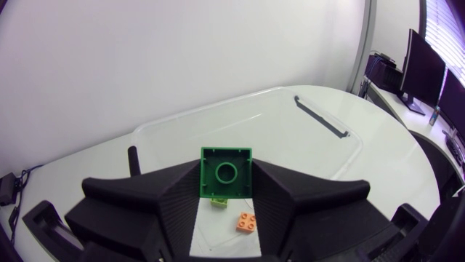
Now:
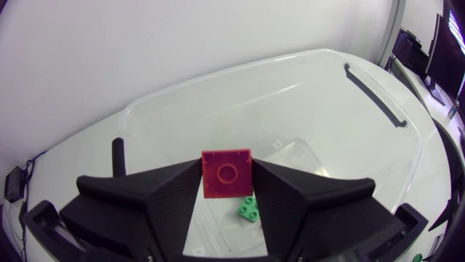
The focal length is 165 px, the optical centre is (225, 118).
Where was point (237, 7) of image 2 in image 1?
[218, 53]
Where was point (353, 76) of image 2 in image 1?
[301, 104]
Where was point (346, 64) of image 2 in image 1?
[296, 96]
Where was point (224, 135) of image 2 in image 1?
hidden
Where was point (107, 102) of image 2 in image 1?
[105, 128]
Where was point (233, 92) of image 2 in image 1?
[208, 122]
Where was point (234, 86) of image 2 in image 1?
[208, 118]
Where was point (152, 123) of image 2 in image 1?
[152, 141]
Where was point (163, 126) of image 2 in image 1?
[159, 144]
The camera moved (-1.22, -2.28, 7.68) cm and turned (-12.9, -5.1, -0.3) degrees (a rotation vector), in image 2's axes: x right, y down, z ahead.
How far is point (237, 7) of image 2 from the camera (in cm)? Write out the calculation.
Same point in image 1: (218, 53)
Lens distortion: too large to triangulate
Depth by eye ≈ 35.0 cm
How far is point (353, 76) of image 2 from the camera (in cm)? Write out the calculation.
Same point in image 1: (301, 104)
Lens distortion: too large to triangulate
Depth by eye ≈ 17.0 cm
